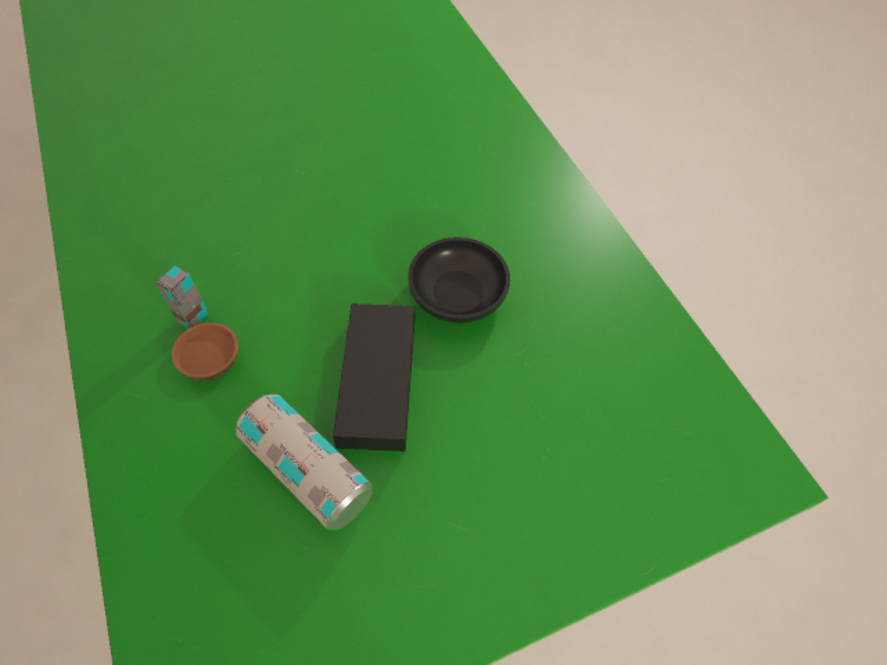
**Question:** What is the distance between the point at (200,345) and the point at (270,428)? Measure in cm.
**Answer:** 16.1

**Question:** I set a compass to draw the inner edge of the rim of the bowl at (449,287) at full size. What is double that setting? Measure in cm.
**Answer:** 10.2

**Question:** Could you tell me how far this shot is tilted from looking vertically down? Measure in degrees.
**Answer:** 33

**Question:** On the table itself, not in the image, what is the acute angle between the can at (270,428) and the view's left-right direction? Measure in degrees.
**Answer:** 43

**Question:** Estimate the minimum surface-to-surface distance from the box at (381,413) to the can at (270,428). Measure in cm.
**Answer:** 0.7

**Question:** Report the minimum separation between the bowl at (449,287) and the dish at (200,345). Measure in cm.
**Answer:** 18.8

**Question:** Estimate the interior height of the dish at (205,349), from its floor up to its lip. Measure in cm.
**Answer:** 1.0

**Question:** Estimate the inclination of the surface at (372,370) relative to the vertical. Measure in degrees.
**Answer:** 90

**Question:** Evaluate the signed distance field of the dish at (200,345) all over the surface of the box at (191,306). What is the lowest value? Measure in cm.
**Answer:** 0.5

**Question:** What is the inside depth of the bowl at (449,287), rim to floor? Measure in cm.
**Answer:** 2.8

